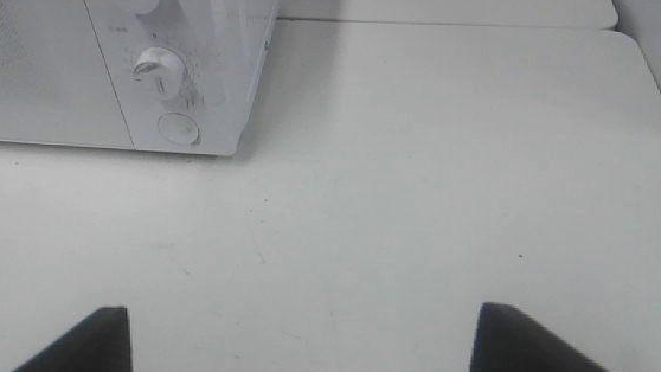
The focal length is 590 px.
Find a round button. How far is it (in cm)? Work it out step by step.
Location: (178, 128)
Endpoints: (159, 129), (198, 129)
Span in the image = 198 - 159 = 39 px
Actual span ≈ 3.4 cm
Depth = focal length × actual span / span in the image = 590 × 3.4 / 39 = 51.4 cm
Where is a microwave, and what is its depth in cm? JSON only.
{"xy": [94, 39], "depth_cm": 44.2}
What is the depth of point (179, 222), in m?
0.493
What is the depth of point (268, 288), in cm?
44.6
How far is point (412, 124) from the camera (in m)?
0.562
